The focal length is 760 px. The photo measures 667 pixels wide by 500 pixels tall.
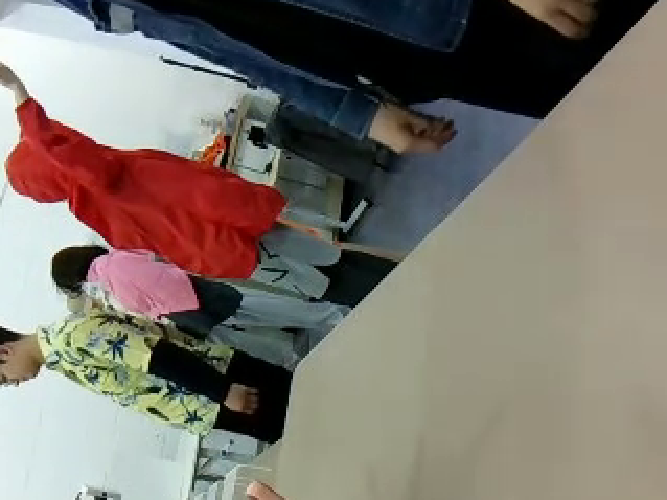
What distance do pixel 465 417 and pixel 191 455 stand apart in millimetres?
4241

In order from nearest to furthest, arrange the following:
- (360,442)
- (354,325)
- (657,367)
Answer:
1. (657,367)
2. (360,442)
3. (354,325)

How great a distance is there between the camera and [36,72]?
399.0 cm

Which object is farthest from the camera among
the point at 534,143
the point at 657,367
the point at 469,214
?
the point at 469,214

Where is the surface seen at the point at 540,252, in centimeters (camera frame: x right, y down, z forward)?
(16.9, -0.1, 60.5)

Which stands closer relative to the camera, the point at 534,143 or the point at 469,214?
the point at 534,143

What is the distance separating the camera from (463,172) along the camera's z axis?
2.937 meters

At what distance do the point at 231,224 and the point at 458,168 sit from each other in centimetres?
103.5

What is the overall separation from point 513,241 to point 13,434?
4259 mm

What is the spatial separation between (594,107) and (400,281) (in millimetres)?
393

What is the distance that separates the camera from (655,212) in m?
0.467

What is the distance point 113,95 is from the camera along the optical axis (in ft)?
13.605

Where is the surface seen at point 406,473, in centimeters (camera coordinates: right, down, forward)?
(7.6, 22.5, 74.1)

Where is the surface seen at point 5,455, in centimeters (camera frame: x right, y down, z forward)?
(-197.7, 120.6, 414.5)

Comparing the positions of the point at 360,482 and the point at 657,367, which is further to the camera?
the point at 360,482

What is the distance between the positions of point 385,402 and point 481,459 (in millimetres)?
258

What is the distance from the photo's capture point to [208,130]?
14.334ft

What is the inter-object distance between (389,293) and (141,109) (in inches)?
142.46

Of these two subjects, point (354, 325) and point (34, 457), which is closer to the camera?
point (354, 325)

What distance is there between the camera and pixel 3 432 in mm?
4178

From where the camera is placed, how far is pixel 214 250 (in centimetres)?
243.3

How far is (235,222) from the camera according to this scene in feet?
8.053

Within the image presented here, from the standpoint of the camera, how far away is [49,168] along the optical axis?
7.193 feet
